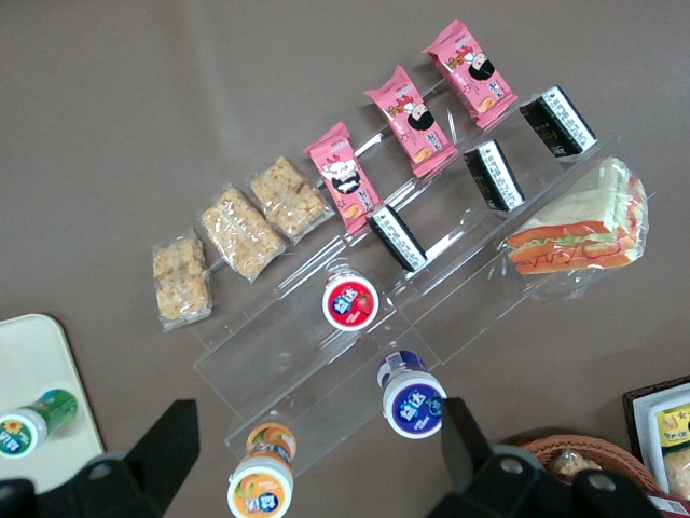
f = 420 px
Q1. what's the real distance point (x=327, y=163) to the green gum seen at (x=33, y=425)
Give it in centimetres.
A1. 46.8 cm

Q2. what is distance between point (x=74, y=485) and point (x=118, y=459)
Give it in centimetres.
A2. 1.1 cm

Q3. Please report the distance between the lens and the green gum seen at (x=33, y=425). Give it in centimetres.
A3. 48.9 cm

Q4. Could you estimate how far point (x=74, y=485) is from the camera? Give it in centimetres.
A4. 9.2 cm

